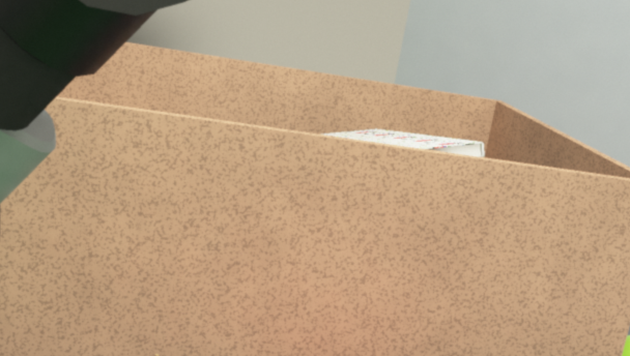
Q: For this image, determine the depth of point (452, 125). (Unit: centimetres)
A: 127.4
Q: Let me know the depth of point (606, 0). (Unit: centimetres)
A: 154.4
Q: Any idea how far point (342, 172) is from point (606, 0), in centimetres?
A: 83.8
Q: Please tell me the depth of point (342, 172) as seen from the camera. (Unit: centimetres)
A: 85.2
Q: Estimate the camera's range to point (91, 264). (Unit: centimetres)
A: 83.3
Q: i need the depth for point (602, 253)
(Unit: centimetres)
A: 91.2
